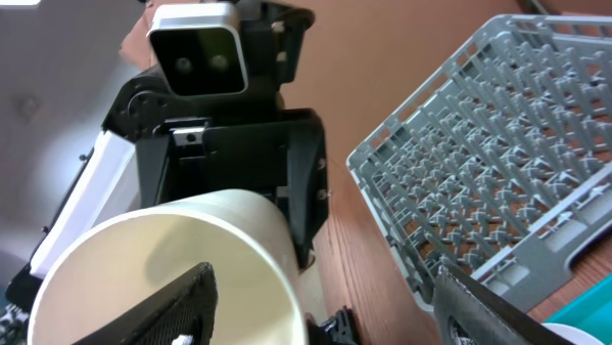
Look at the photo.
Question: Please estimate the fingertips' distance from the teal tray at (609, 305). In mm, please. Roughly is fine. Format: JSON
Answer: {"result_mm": 445}

